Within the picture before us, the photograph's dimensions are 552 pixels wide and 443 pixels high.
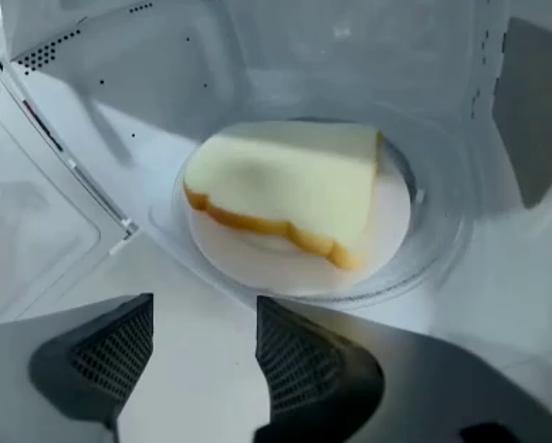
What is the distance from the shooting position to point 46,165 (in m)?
0.107

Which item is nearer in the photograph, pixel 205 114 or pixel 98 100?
pixel 98 100

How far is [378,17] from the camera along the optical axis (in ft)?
0.512

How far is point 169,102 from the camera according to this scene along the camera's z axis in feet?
0.651

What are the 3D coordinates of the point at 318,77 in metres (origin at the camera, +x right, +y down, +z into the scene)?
(0.060, -0.169, 0.231)

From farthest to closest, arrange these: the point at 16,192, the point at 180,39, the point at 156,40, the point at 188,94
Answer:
the point at 188,94 → the point at 180,39 → the point at 156,40 → the point at 16,192

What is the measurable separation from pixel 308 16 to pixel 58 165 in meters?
0.297

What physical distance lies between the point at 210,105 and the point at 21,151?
22.2 centimetres

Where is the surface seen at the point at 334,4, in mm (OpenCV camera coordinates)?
(77, -213, 161)

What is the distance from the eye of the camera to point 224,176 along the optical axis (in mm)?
146

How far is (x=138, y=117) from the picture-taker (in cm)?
17.2

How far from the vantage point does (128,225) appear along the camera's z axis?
0.664 ft

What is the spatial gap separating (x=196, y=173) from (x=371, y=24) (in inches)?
8.90

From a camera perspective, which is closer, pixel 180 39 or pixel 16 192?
pixel 16 192

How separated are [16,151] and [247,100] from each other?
0.287m

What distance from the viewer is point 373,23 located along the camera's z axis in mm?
162

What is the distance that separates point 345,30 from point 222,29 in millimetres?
152

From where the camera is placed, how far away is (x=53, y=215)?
0.130m

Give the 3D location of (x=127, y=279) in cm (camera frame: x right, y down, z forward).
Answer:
(-15.6, 6.9, 19.5)

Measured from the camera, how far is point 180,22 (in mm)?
158

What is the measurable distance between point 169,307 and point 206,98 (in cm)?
24.9

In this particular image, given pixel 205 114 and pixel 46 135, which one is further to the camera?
pixel 205 114

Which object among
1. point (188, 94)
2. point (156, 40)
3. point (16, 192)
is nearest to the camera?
point (16, 192)
